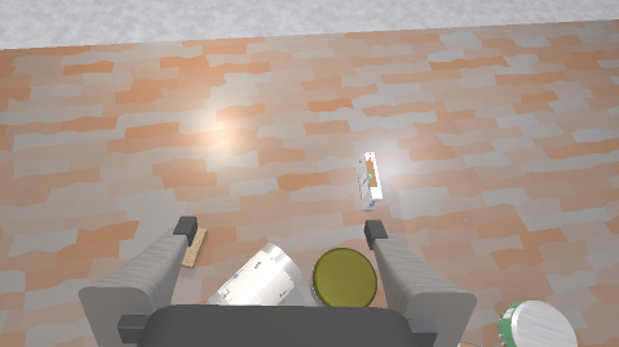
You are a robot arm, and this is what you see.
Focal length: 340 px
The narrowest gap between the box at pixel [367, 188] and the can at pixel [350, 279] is 7.4 centimeters.
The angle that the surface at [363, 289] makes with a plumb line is 90°.
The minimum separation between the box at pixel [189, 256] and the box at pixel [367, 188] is 23.1 centimeters.
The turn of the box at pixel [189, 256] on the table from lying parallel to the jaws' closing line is 76°.
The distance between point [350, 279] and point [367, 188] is 13.5 centimeters.
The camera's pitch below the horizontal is 61°.
